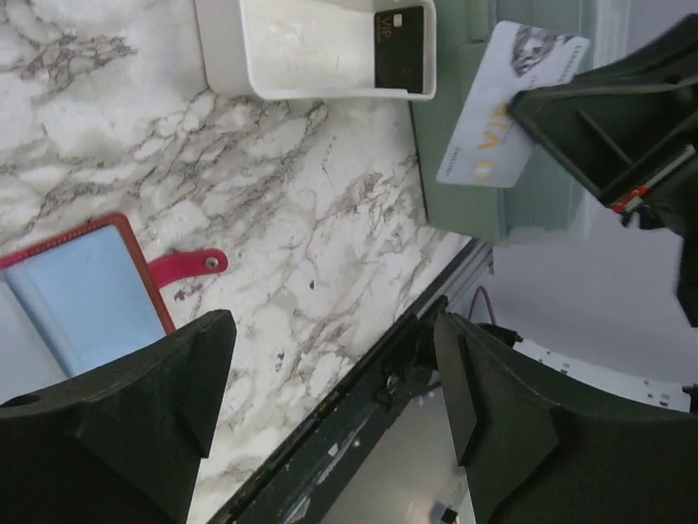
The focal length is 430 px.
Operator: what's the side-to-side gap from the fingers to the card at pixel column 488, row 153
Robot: Looks like 8.3 centimeters to the right.
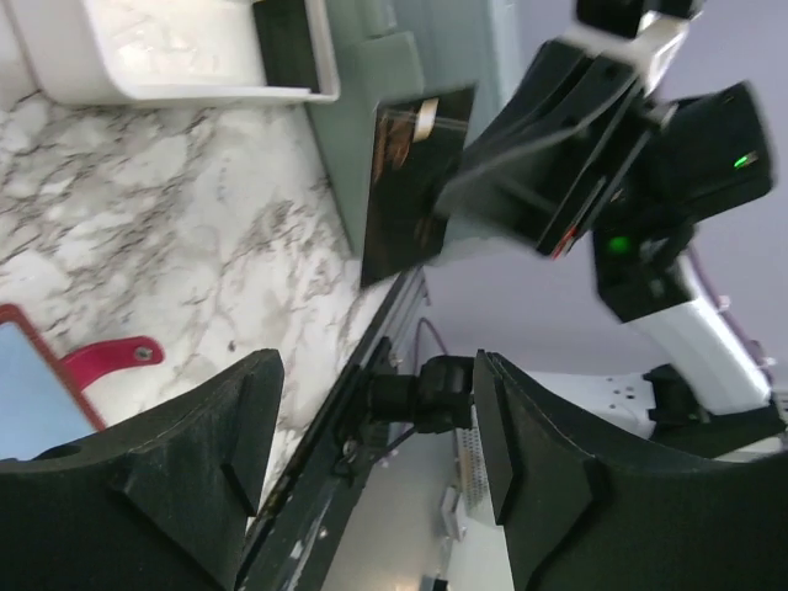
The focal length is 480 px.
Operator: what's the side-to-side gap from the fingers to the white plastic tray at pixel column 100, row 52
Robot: Looks like 13.2 centimeters to the left.
